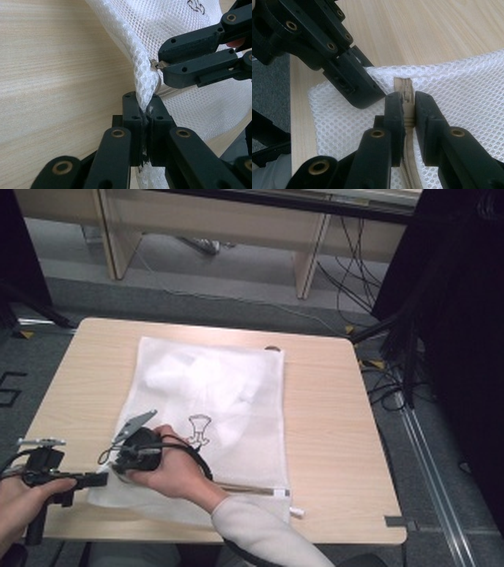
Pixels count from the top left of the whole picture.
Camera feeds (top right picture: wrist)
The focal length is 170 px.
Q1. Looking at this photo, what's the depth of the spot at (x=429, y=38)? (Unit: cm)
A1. 20.2 cm, roughly.

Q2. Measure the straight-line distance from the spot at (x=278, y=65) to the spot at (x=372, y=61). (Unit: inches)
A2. Straight line: 44.2 in.

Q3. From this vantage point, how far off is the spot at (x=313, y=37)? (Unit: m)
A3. Close to 0.112 m.

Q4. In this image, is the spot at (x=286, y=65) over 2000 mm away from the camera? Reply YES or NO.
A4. NO.

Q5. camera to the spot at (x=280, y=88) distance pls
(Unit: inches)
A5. Around 41.1 in.

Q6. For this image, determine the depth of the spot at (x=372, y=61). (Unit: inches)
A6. The depth is 8.0 in.

